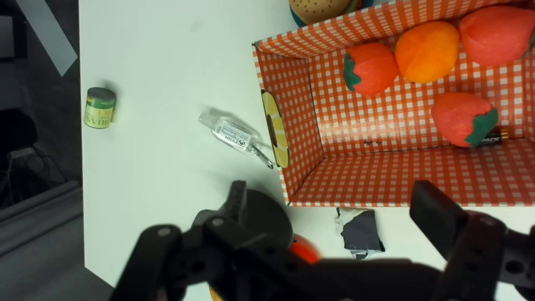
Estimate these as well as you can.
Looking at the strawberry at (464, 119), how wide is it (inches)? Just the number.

2.3

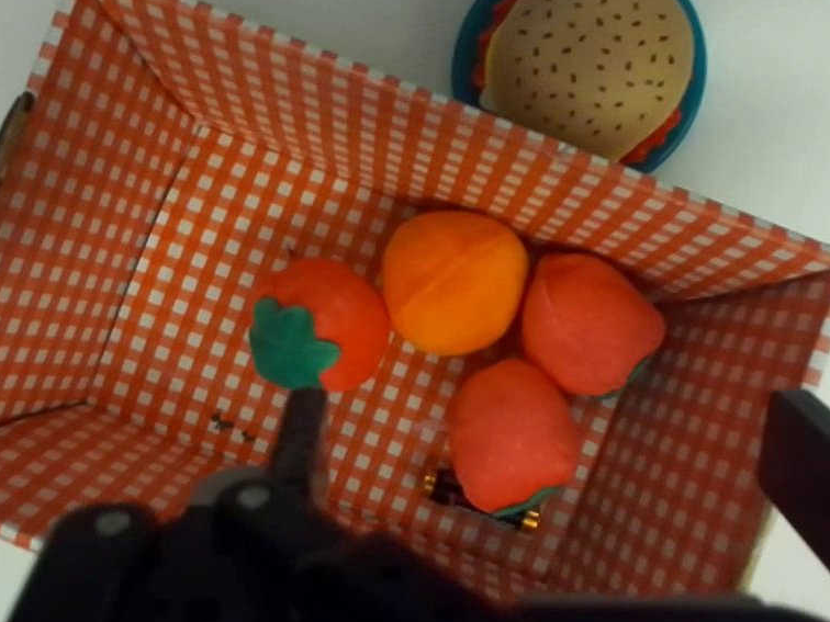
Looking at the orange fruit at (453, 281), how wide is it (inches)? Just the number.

2.2

